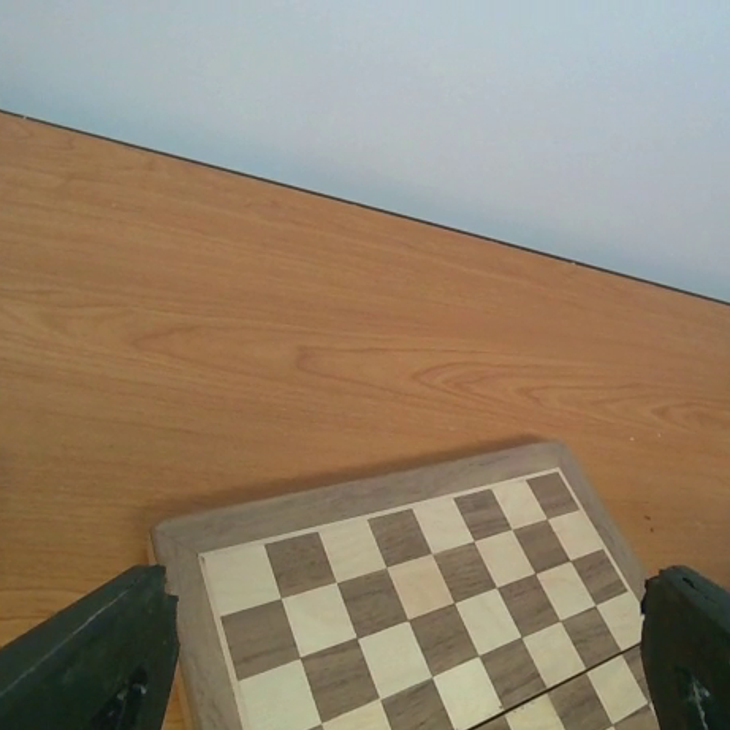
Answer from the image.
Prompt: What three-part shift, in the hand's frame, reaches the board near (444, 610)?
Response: Right by 1.9 centimeters, down by 18.1 centimeters, forward by 18.1 centimeters

